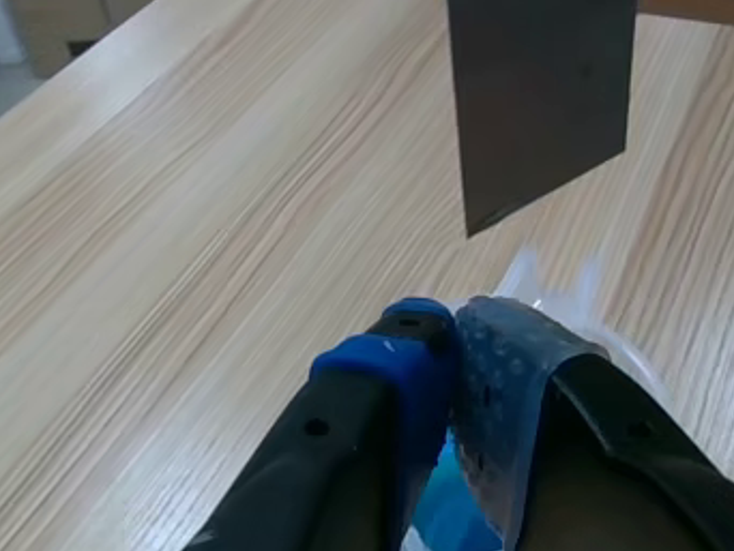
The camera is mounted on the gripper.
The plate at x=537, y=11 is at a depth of 0.154 m.
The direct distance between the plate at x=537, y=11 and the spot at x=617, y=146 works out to 0.040 m.
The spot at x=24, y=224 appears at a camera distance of 0.473 m.
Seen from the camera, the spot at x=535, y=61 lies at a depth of 0.159 m.
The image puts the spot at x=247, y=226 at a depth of 0.455 m.
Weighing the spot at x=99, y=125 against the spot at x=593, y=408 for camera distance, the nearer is the spot at x=593, y=408.
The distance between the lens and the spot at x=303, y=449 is 0.089 m.
